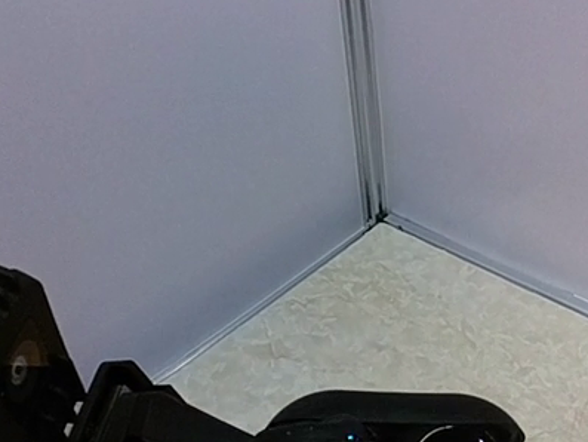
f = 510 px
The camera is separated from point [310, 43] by 0.66 m.
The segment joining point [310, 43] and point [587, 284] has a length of 0.50 m.
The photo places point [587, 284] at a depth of 0.59 m.
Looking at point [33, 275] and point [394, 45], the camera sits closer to point [33, 275].
